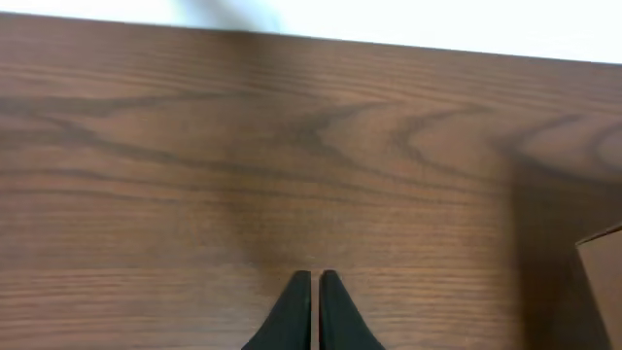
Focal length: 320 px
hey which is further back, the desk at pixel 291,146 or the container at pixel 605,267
desk
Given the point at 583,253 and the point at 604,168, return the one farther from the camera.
point at 604,168
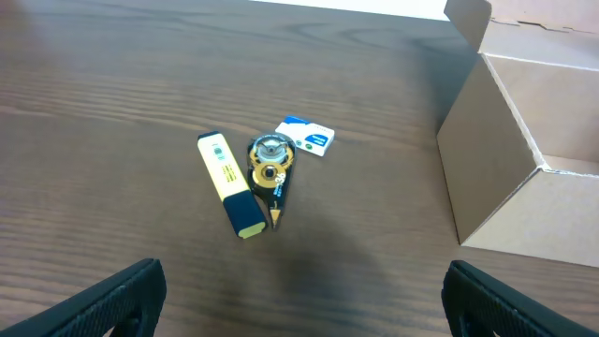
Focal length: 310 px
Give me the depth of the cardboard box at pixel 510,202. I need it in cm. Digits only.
20.6
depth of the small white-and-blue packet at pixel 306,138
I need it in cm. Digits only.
30.0
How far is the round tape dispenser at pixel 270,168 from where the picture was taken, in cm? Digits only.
27.0
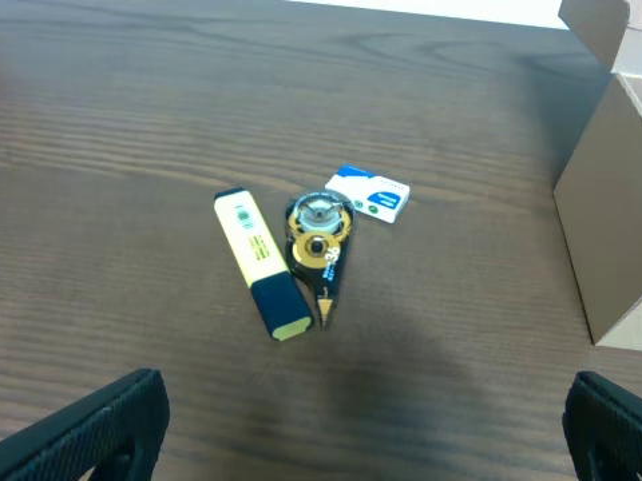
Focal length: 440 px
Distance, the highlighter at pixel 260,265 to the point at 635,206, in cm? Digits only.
20.8
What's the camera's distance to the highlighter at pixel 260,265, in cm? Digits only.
25.7
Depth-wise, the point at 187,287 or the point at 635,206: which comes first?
point at 635,206
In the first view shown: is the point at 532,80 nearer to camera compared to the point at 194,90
Nope
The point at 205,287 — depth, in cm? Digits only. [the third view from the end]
23.4
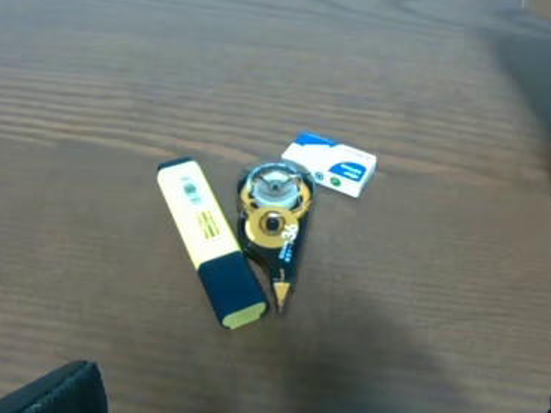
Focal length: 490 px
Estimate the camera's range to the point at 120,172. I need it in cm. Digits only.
31.4
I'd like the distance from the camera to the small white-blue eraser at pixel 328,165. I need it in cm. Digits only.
30.0
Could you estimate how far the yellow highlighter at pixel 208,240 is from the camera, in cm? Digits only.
25.8
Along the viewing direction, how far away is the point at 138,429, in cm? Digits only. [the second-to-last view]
8.9
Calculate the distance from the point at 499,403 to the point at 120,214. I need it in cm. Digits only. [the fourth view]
22.4
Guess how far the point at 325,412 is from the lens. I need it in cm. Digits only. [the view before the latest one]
21.6
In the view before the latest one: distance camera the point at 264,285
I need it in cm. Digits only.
24.8
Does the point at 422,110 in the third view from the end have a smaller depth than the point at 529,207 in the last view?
Nope
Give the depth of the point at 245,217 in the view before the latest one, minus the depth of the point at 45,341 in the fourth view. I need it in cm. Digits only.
4.5
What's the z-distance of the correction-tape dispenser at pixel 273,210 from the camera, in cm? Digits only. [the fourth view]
27.5
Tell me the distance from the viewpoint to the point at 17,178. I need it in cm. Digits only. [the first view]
23.5
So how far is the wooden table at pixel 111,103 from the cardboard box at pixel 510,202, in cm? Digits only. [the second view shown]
38.6
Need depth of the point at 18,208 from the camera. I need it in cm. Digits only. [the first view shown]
23.0
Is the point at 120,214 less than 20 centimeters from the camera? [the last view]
Nope
